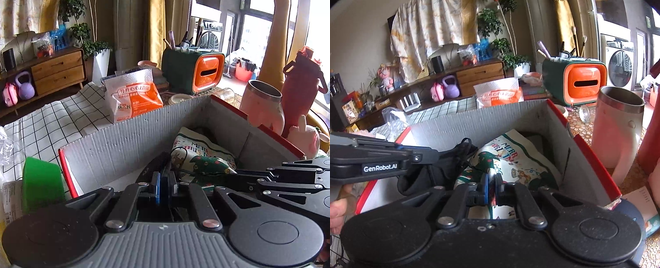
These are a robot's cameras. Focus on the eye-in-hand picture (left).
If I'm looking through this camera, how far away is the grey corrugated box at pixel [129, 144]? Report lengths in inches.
9.2 in

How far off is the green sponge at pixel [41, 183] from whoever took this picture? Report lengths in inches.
7.1 in

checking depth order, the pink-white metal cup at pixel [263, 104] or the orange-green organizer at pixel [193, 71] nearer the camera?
the pink-white metal cup

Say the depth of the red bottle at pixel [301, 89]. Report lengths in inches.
11.0 in

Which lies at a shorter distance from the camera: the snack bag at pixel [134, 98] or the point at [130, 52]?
the snack bag at pixel [134, 98]

